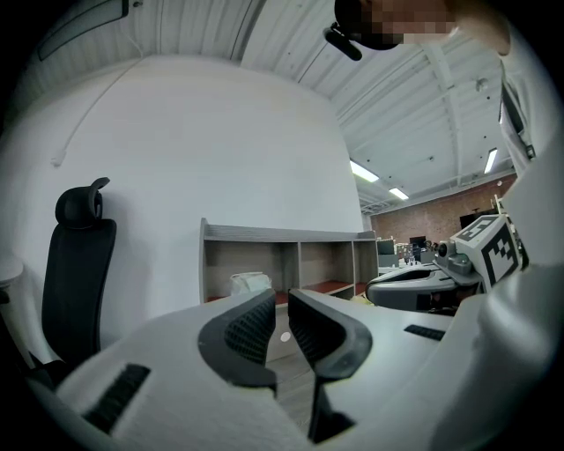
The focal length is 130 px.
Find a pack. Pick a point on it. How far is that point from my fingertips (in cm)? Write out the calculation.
Where the fingertips would meet: pixel (291, 286), depth ≈ 11.0 cm
Pack: pixel (249, 283), depth ≈ 38.3 cm
Ahead = object depth - fingertip depth = 38.3 - 11.0 = 27.3 cm
Right of the fingertips ≈ -10.8 cm
Down from the fingertips ≈ 12.5 cm
Total distance = sqrt(ahead^2 + right^2 + down^2) = sqrt(27.3^2 + (-10.8)^2 + 12.5^2) = 31.9 cm
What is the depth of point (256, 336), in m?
0.08
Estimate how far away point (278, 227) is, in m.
0.57
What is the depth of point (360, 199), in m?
3.71
